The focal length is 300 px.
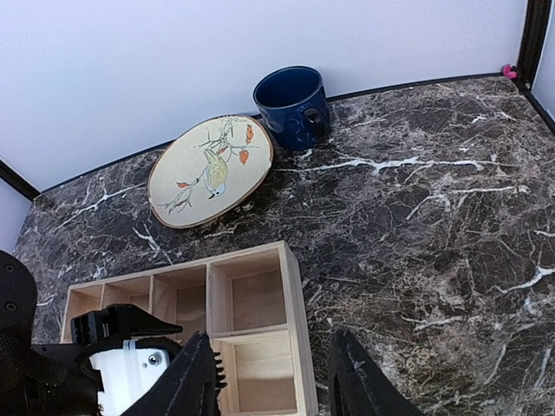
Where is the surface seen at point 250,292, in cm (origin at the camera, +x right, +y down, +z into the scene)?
(-2.1, 9.0, 31.0)

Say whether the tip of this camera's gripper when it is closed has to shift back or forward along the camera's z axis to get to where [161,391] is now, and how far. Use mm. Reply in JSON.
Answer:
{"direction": "back", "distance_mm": 34}

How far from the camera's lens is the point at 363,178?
345 millimetres

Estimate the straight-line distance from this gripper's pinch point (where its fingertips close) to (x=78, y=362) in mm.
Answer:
148

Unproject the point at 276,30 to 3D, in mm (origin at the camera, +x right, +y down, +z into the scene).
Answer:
(9, -250, 368)

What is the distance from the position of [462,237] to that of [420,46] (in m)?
0.300

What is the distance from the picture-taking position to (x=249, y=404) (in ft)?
0.809

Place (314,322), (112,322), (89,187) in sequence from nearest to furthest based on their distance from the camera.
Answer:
1. (112,322)
2. (314,322)
3. (89,187)

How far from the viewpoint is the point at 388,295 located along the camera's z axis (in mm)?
265

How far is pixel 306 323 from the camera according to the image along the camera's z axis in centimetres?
27.0

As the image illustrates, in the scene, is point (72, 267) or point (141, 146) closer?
point (72, 267)

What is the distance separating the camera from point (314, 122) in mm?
321

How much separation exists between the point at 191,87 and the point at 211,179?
0.167 meters

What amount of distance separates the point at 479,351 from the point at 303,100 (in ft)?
1.049

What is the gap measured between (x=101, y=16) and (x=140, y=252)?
1.178ft

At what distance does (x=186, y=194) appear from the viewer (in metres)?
0.414

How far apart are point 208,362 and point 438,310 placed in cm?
24.0

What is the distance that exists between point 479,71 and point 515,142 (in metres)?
0.181

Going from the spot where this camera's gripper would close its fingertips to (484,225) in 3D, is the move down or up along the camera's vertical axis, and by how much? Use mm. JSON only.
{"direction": "up", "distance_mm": 33}

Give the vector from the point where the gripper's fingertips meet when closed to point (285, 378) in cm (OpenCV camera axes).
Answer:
(1.5, 10.9, 15.6)

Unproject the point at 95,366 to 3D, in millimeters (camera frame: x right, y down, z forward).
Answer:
(-117, 106, 157)

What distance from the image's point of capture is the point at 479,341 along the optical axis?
0.680 feet

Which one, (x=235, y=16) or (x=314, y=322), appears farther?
(x=235, y=16)

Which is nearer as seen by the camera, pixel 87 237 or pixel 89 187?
pixel 87 237

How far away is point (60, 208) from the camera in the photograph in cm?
55.2

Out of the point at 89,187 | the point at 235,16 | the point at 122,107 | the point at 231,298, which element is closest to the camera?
the point at 231,298

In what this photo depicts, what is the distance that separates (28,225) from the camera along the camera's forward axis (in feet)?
1.896
